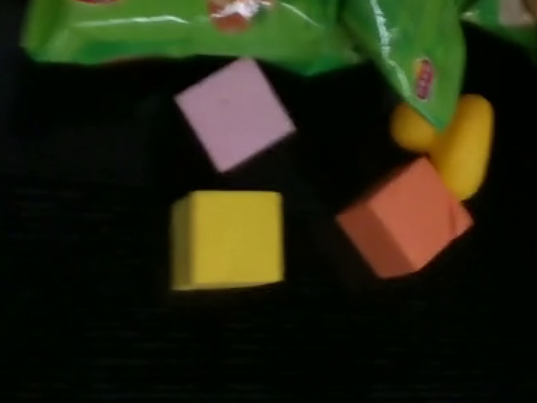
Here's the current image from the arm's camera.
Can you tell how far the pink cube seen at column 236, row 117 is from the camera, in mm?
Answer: ~364 mm
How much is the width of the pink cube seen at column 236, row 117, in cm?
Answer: ~3.9 cm
